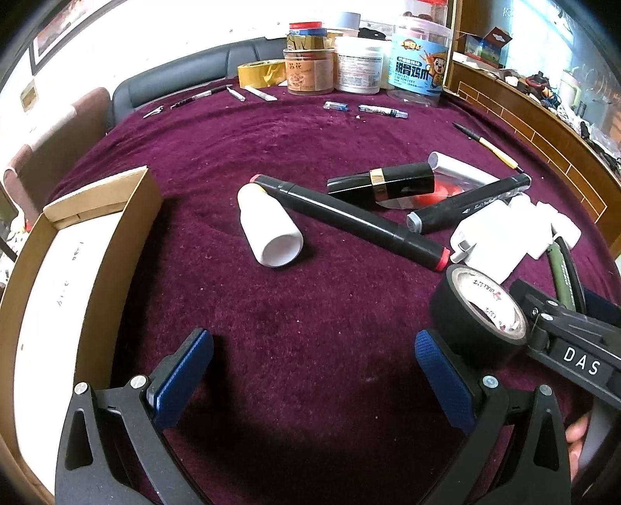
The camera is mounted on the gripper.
Carrying the yellow tape roll to the black lipstick tube means a horizontal move to the right in the frame.
In the photo, the black lipstick tube appears, relative to the small white bottle, more to the right.
the depth move for the yellow tape roll to reach the black lipstick tube, relative to the camera, is closer
Judged by distance to the camera, the yellow tape roll versus the small white bottle is farther.
Considering only the image's vertical axis, the way the yellow tape roll lies from the small white bottle is up.
Along the image's vertical axis, the yellow tape roll is displaced from the black lipstick tube in this direction: up.
